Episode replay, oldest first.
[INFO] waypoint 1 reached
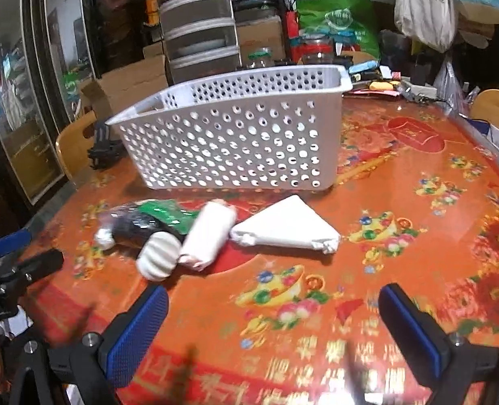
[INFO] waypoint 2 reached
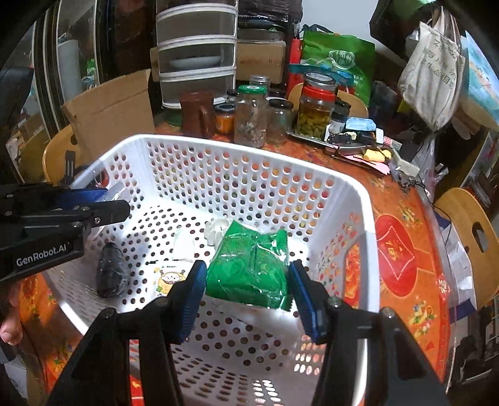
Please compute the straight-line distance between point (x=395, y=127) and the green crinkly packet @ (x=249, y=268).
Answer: 104.3 cm.
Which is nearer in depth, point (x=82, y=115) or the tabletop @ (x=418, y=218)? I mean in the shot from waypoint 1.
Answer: The tabletop @ (x=418, y=218).
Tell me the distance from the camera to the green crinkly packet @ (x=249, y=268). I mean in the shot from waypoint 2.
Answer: 11.7 cm.
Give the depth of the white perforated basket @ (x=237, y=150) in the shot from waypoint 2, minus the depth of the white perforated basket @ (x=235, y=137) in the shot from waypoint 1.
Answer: -4.6 cm.
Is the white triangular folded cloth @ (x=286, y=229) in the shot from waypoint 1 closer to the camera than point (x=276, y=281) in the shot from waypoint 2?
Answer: Nope.
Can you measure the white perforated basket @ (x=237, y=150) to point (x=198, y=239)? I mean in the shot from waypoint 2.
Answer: 12.9 cm.
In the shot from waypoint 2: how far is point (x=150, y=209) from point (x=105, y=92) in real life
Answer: 31.3 cm.
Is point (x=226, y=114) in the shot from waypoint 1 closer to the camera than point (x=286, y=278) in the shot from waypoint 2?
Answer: Nope.
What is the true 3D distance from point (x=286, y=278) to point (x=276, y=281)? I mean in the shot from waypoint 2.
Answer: 0.8 cm.
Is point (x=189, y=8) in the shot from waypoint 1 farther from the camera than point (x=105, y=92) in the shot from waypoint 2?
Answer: Yep.
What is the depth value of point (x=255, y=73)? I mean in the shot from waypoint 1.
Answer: 38.6 cm.
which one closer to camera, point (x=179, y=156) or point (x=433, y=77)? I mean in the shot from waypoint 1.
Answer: Point (x=179, y=156).
